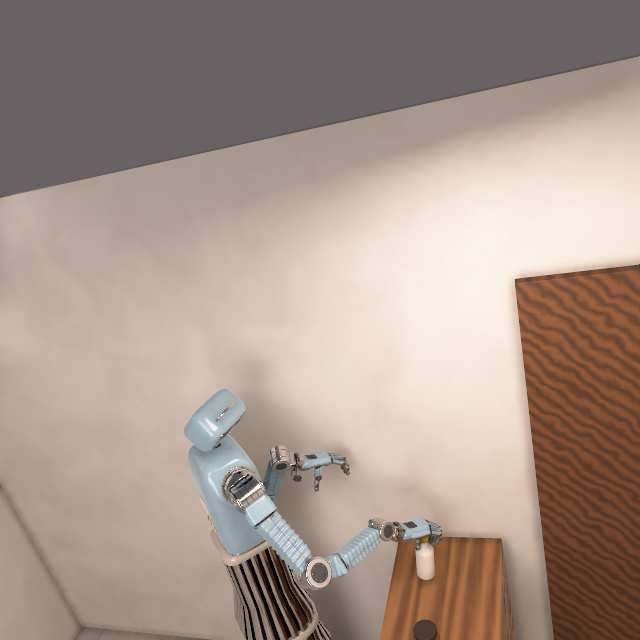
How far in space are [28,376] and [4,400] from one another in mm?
233

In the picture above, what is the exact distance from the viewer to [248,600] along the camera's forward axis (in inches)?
80.87

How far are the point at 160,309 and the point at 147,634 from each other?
2.06 m

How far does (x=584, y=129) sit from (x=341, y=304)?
0.88 meters

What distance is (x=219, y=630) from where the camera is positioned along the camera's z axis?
300.7 cm

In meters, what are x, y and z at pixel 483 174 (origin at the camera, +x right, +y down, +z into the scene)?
(0.466, -0.415, 1.658)

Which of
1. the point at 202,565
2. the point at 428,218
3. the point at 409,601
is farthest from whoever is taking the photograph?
the point at 202,565

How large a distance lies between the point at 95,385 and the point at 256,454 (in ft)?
2.43

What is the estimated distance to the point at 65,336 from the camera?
2.37m

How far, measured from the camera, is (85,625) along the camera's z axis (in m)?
3.33

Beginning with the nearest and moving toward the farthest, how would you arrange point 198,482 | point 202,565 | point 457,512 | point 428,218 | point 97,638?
point 428,218 → point 198,482 → point 457,512 → point 202,565 → point 97,638

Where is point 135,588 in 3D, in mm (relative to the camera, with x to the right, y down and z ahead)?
(-963, 1402, 3037)

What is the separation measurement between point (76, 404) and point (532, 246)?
196.0 cm

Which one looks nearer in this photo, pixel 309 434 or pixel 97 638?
pixel 309 434

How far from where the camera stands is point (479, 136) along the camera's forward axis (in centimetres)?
161.6

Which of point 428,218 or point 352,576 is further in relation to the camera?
point 352,576

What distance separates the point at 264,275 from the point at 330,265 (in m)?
0.24

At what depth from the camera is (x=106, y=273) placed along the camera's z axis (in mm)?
2168

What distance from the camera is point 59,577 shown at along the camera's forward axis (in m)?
3.18

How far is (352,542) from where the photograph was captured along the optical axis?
189.9 centimetres

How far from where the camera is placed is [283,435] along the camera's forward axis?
90.40 inches

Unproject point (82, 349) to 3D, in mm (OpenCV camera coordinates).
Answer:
(-969, 120, 2373)
